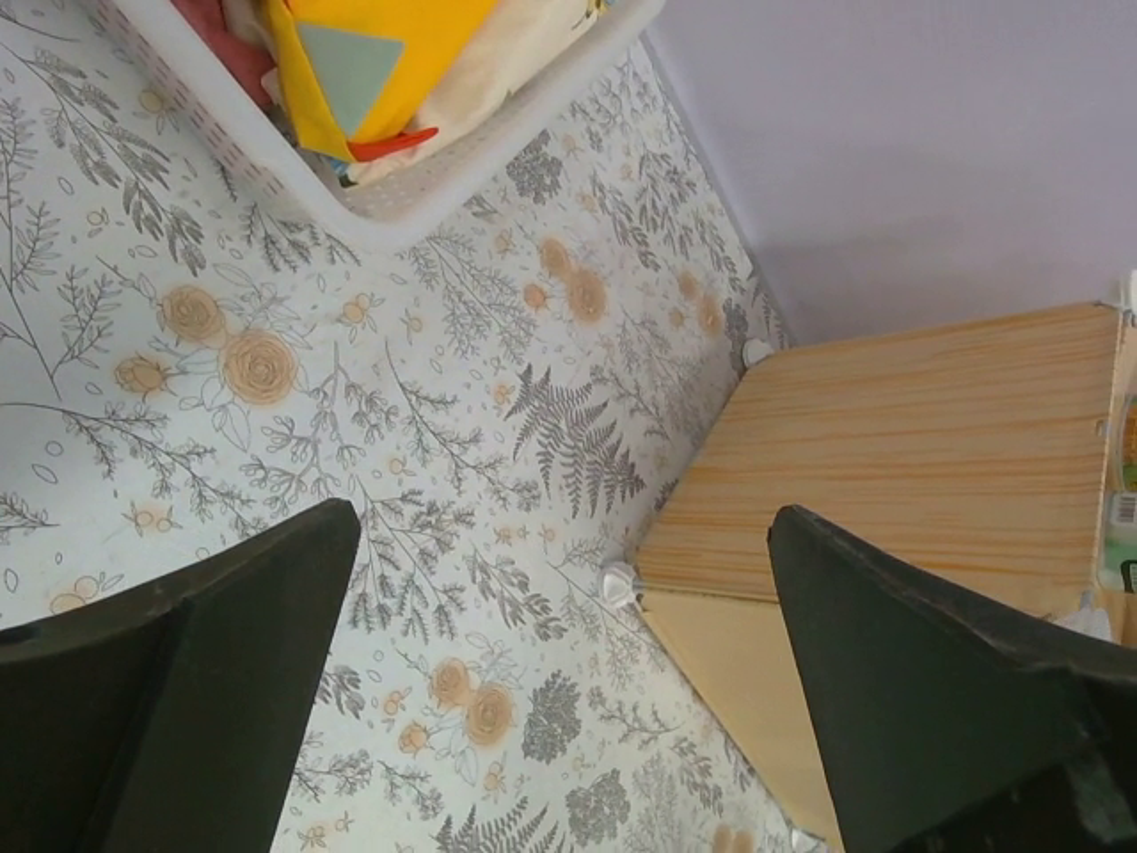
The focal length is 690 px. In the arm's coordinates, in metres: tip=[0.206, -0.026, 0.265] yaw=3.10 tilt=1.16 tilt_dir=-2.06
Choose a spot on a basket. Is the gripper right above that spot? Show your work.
Basket: at (388, 214)
Spot straight below the gripper: (183, 510)
Offset right in the image ≈ 0.051 m
Offset up in the image ≈ 0.134 m
Image right, in the arm's axes = (cos(yaw), sin(yaw)) = (cos(3.10), sin(3.10)) = (-0.999, 0.042)
Image up, in the arm's axes = (-sin(yaw), cos(yaw)) = (-0.042, -0.999)
Move = offset right × image right + offset up × image up = 0.051 × (-0.999, 0.042) + 0.134 × (-0.042, -0.999) = (-0.057, -0.132) m
Goal = tip + move = (0.206, -0.026) + (-0.057, -0.132) = (0.149, -0.158) m
Length of the move = √((-0.057)² + (-0.132)²) = 0.144 m
Lined up (within 0.02 m)? 0.144 ≥ 0.02, so no
